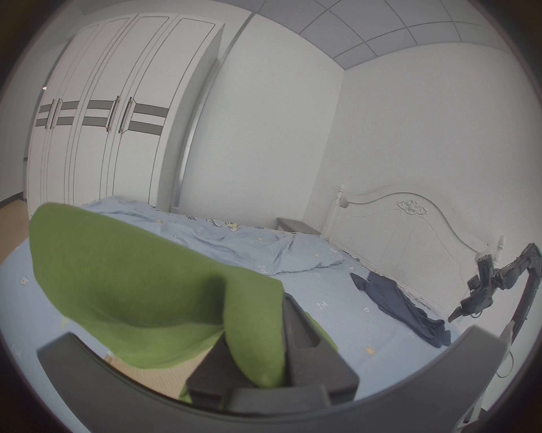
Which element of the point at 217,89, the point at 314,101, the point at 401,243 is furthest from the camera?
the point at 314,101

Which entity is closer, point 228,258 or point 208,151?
point 228,258

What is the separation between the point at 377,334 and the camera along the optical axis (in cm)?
36.2

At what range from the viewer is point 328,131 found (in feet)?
5.636

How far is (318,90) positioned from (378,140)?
3.492 feet

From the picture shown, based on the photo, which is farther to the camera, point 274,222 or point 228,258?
point 274,222

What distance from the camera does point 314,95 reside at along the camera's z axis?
1.478m

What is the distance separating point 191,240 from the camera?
0.564m

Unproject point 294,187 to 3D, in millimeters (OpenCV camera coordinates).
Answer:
(291, -370, 1792)

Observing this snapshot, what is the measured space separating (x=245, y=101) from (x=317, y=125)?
926 millimetres

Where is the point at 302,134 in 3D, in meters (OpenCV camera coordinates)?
(0.385, -1.004, 1.605)

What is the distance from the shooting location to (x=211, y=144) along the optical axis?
4.243 ft

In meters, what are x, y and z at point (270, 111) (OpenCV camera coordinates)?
(-0.007, -1.157, 1.386)

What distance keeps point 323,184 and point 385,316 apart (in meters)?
1.506

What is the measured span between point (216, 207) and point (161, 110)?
3.384 feet

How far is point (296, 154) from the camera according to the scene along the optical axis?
1663 mm

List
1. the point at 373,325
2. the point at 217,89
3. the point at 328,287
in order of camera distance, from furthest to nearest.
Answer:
the point at 217,89, the point at 328,287, the point at 373,325

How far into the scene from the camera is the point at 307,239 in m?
1.008

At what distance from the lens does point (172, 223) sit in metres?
0.608

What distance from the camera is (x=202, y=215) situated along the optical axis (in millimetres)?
1479

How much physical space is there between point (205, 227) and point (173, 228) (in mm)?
221

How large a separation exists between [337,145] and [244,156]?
110.8cm

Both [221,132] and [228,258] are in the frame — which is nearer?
[228,258]
